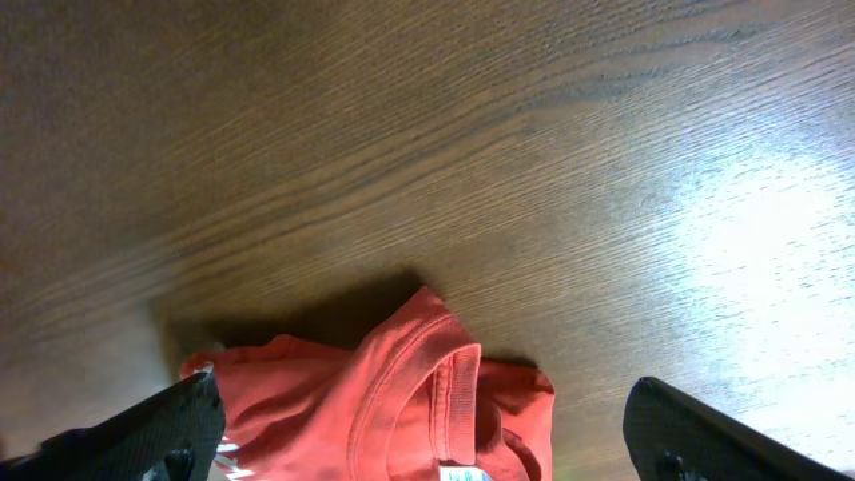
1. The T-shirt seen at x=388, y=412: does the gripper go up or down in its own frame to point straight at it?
It's down in the gripper's frame.
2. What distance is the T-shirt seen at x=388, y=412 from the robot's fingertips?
It's 0.152 m.
